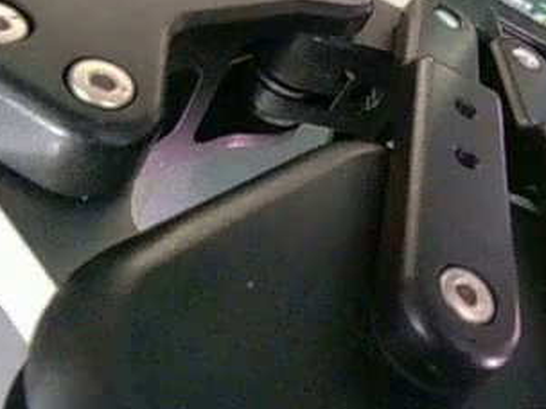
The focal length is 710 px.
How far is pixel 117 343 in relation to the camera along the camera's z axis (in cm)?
6.3

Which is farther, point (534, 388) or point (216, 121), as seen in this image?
point (216, 121)

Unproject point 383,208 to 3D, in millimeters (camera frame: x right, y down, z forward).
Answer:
(14, 1, 87)

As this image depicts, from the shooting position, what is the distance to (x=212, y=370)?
64 mm

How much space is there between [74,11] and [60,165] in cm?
2.1

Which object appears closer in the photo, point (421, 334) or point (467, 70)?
point (421, 334)

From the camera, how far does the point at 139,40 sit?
0.090 m

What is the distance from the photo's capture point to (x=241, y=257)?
74mm

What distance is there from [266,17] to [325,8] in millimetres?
11

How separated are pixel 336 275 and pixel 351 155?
2.2cm

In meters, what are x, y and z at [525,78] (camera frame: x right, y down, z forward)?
(0.045, -0.023, 0.122)

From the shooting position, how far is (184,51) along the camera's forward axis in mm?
103

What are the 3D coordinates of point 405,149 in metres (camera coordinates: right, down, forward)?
(0.017, -0.007, 0.090)

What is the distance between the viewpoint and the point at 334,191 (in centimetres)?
8.7

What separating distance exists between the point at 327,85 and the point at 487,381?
2.61 inches

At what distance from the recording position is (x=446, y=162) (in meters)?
0.089

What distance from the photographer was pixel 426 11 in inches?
4.77

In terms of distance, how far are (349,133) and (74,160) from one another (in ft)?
0.199

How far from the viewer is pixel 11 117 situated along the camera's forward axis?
80 mm

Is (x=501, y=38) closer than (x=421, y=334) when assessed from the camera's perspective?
No
